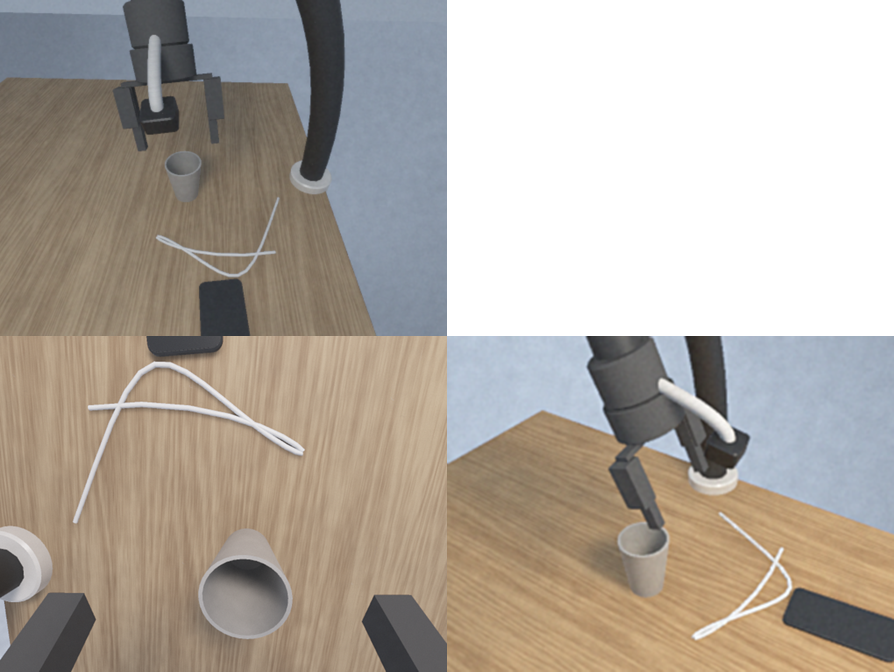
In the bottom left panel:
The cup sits 16.5 centimetres from the gripper's fingertips.
